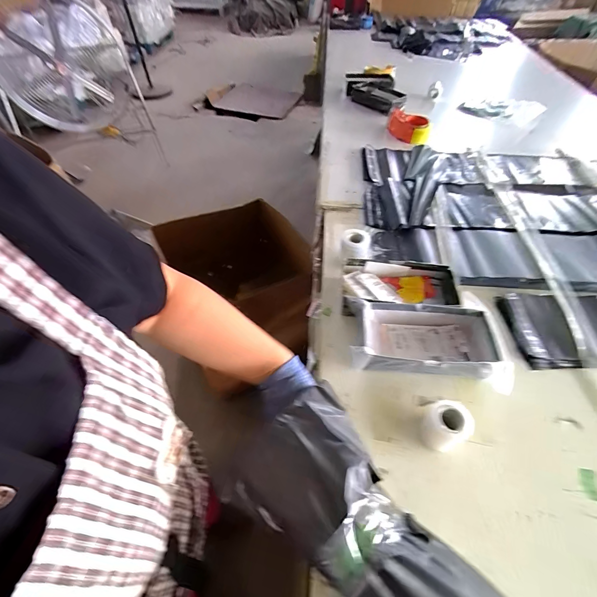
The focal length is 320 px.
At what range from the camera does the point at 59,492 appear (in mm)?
174

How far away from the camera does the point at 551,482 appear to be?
17.30 inches

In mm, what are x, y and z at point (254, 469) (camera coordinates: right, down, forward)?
(-48, 187, 347)

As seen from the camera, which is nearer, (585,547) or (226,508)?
(585,547)

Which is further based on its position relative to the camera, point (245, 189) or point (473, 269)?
point (245, 189)

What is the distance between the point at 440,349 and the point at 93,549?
527mm

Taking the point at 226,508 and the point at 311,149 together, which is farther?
the point at 311,149

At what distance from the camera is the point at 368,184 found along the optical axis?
2.904 ft

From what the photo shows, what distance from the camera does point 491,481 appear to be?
44.5 cm

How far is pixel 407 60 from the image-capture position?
1452mm

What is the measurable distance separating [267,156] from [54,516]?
2460mm

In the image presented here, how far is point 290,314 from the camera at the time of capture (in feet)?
3.522

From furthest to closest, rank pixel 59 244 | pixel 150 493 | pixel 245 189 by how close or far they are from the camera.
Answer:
pixel 245 189
pixel 150 493
pixel 59 244

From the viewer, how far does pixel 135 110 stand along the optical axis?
2.120 meters

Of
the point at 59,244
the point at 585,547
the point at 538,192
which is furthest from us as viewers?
the point at 538,192

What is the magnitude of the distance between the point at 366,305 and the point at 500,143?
95.9cm

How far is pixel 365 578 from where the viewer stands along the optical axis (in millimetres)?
278

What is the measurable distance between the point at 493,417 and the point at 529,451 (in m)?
0.060

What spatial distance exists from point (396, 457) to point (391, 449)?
0.037ft

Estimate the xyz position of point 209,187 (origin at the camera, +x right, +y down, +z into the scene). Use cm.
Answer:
(-64.2, -80.1, 229.8)

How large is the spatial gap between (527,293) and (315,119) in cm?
242.4

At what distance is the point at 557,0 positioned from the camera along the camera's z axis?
111.5cm

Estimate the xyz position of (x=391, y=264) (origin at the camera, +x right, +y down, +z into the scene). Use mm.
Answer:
(186, -69, 637)
